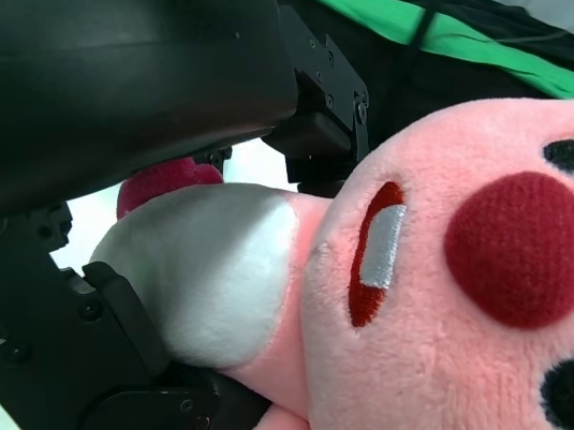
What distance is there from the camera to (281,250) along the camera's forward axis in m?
0.099

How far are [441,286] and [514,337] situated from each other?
0.045 feet

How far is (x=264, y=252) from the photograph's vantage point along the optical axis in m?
0.099

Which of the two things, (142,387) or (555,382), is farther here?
(142,387)

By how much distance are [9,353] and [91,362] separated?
0.047ft

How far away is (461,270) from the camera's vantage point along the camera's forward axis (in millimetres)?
72

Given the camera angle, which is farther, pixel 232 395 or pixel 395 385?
pixel 232 395

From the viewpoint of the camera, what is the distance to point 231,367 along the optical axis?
0.099m

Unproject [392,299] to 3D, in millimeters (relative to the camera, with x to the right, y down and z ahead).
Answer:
(20, 16, 78)

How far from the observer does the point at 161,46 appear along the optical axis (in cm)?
6.7

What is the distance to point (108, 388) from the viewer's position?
8.7 centimetres

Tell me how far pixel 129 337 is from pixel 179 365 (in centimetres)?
1.6

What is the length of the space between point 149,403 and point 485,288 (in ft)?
0.233

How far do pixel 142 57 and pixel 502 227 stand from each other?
0.205ft

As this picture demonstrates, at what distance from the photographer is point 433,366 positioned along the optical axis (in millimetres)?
70

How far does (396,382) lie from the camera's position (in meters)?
0.073

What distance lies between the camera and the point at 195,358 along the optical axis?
0.098 m

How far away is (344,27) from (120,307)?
0.591 metres

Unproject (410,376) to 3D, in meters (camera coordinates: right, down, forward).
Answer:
(0.021, 0.028, 0.071)

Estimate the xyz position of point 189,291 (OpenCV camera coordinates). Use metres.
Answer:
(-0.022, 0.018, 0.098)
